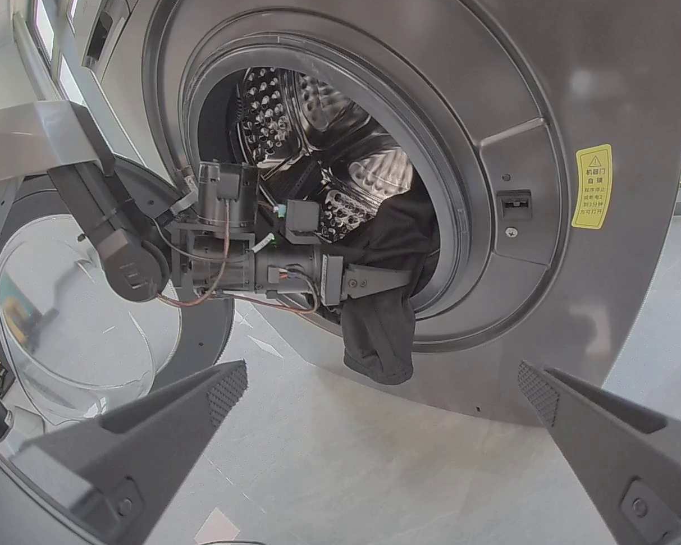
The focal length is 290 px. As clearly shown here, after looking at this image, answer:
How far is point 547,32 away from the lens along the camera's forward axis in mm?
77

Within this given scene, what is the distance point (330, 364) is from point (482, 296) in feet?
1.49

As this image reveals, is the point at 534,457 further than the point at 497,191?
Yes

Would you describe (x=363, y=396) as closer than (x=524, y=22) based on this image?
No

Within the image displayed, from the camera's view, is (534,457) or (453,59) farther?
(534,457)

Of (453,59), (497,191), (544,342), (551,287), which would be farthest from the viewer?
(544,342)

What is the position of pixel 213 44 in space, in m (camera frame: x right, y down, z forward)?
(-0.108, -0.176, 0.180)

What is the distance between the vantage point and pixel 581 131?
0.10m

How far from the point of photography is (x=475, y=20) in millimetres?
91

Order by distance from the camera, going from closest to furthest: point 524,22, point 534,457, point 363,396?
1. point 524,22
2. point 534,457
3. point 363,396

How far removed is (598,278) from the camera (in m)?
0.15

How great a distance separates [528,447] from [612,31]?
1.818 ft

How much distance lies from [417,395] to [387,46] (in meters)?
0.54

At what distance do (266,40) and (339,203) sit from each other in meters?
0.47

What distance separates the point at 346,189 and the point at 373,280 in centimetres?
40.5

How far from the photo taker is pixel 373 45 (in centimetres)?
12.9

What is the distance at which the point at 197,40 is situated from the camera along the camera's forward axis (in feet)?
0.61

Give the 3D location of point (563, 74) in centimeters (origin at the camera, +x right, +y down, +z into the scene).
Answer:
(9.8, -8.4, 8.6)

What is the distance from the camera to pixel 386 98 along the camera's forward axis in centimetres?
14.7

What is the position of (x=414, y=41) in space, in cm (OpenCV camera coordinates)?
(3.6, -11.8, 11.7)

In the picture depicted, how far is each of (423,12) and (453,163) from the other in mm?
89

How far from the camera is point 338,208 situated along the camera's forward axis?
61.5cm

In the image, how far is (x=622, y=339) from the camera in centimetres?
18.2
